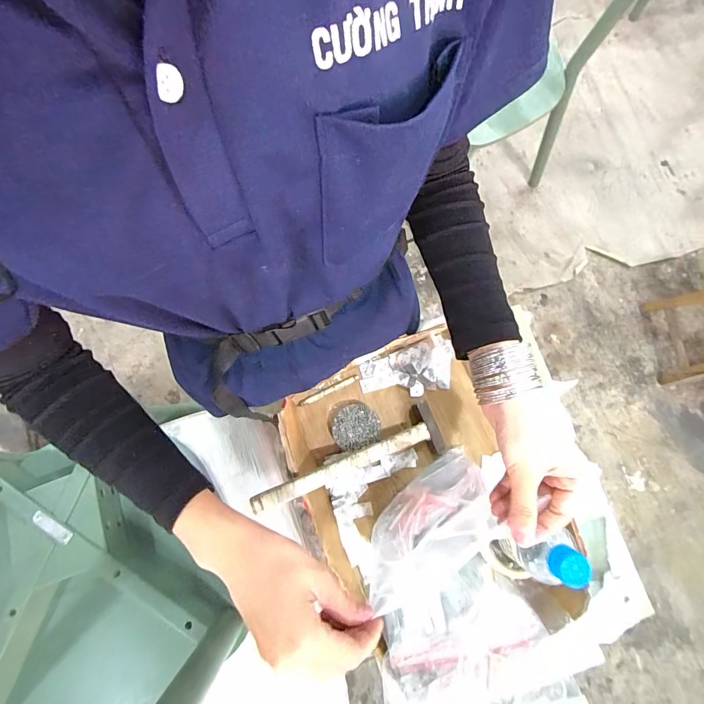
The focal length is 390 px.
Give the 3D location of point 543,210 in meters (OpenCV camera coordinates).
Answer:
(0.717, -0.530, 1.453)

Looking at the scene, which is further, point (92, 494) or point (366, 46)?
point (92, 494)

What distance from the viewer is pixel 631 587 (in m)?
0.456

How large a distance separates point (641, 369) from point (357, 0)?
156.3cm

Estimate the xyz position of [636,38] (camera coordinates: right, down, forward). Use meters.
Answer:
(1.138, -1.253, 1.552)

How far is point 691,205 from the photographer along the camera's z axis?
1431mm

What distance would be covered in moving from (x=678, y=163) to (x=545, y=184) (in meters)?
0.527

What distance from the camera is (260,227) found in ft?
0.650

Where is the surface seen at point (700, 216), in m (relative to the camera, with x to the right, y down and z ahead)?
(1.265, -0.491, 1.410)

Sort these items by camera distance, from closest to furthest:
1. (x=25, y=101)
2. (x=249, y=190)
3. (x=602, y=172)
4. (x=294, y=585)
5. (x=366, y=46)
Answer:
(x=25, y=101)
(x=366, y=46)
(x=249, y=190)
(x=294, y=585)
(x=602, y=172)

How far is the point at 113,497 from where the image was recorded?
0.603 meters

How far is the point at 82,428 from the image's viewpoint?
0.296 m

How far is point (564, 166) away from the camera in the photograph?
1446 mm

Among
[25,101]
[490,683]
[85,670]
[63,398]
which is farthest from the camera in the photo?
[85,670]

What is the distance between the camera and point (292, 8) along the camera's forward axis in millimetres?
137

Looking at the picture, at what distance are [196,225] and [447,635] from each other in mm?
445

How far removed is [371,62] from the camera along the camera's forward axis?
6.11 inches

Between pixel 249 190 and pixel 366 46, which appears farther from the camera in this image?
pixel 249 190

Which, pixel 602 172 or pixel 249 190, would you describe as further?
pixel 602 172

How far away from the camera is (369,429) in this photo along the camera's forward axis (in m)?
0.481

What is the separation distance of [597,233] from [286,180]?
1582 millimetres

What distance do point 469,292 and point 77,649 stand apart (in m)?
0.750

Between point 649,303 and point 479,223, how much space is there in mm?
1384
